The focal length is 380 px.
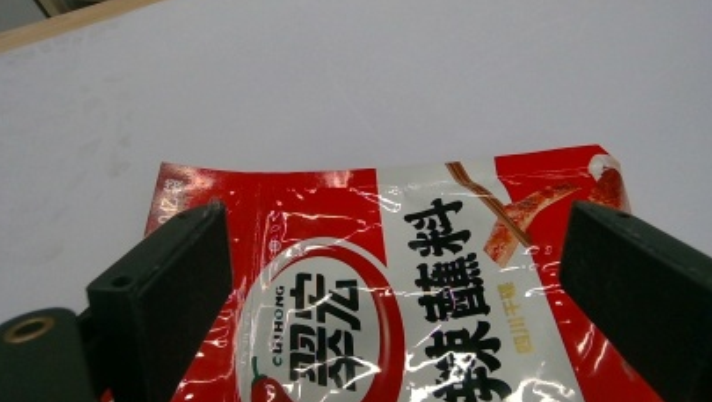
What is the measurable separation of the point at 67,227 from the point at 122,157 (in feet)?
0.160

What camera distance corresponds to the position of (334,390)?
13.7 cm

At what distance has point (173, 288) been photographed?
6.9 centimetres

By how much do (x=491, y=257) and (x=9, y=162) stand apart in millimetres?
268

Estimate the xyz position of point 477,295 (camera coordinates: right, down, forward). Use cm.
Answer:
(4.8, 3.7, 15.1)

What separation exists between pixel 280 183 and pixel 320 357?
0.273 feet

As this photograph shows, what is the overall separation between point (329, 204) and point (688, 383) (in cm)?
13.8

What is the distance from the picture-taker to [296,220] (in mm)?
175

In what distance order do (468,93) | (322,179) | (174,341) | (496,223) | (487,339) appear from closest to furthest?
(174,341)
(487,339)
(496,223)
(322,179)
(468,93)

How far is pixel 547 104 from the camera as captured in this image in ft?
0.744

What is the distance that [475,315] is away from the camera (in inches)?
5.78

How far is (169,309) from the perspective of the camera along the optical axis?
6.8 cm

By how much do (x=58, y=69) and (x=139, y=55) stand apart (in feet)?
0.190

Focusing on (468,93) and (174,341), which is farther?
(468,93)

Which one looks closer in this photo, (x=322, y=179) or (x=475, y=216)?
(x=475, y=216)

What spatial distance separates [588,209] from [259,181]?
5.53 inches

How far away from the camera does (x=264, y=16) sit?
0.304 meters

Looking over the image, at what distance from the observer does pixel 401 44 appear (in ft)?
0.888

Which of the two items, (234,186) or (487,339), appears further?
(234,186)

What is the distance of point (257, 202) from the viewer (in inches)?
7.02

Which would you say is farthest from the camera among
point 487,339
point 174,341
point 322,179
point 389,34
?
point 389,34

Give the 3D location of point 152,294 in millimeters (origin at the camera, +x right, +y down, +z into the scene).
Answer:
(-34, 16, 63)

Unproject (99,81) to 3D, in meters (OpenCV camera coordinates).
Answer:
(-0.179, -0.083, 0.260)
